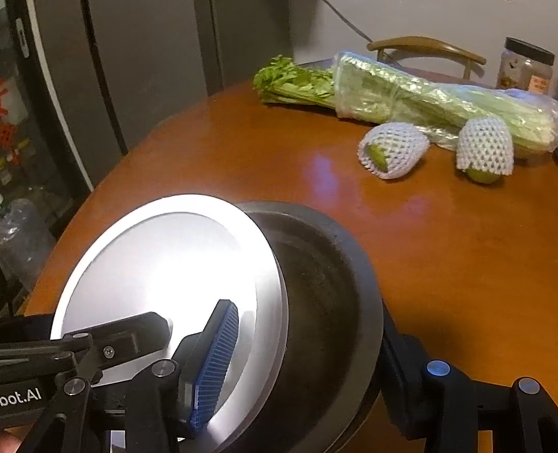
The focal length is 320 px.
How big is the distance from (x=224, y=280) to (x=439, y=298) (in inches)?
5.77

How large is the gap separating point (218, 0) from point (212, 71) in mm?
217

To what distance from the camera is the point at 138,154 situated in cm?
37.0

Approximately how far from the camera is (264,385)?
0.265 feet

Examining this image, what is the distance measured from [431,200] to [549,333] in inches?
6.32

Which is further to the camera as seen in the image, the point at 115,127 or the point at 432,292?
the point at 115,127

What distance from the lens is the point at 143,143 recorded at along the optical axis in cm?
39.3

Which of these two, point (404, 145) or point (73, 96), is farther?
point (73, 96)

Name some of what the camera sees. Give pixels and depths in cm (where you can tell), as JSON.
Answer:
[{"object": "table", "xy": [489, 285], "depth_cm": 19.3}, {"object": "bowl", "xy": [331, 285]}, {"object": "jar", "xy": [525, 68], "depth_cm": 33.3}, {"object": "dark fridge", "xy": [106, 30], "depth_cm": 76.2}]

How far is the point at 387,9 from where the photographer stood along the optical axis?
3.263 ft

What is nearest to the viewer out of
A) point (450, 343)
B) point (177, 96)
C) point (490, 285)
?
point (450, 343)

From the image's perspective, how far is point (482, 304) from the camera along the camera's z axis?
183 millimetres

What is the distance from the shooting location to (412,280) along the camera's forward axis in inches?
8.11

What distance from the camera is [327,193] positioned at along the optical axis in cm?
28.2

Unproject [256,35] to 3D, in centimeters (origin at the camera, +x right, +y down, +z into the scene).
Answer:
(-9.2, -67.2, 96.8)

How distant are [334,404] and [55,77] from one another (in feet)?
4.962

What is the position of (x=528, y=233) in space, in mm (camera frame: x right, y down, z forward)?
(229, 7, 224)

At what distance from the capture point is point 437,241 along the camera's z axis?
23.0cm
